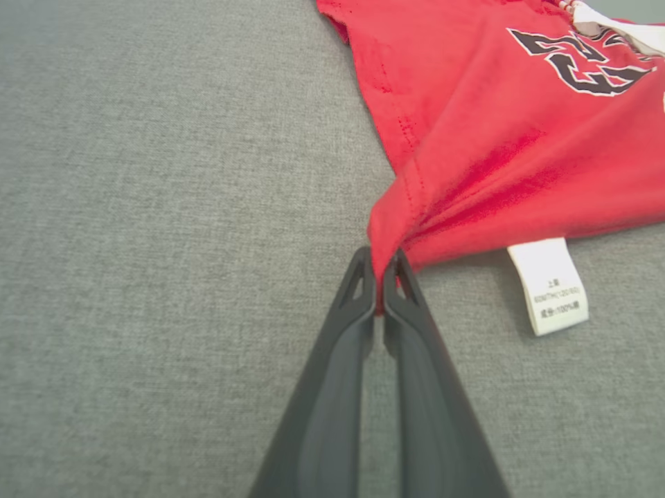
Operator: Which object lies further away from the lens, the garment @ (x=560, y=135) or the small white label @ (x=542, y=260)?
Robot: The more distant is the garment.
